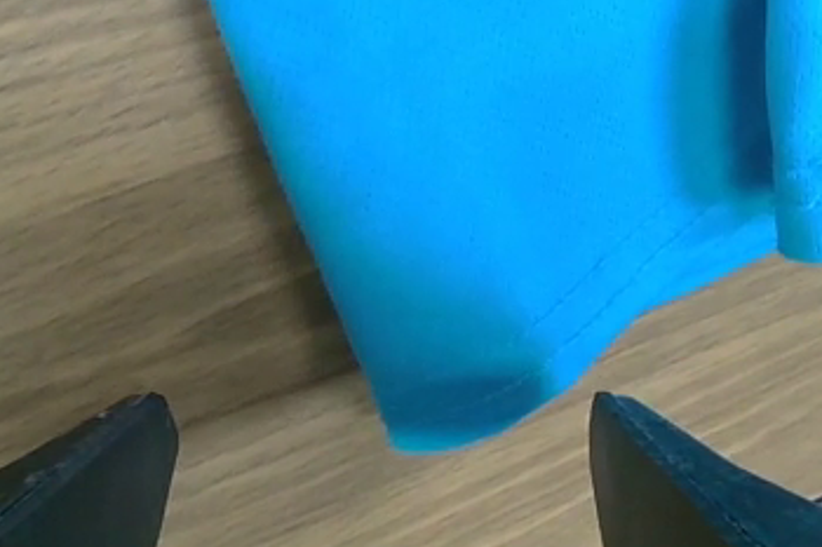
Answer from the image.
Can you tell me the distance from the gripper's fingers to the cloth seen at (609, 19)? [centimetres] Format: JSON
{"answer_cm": 7.5}

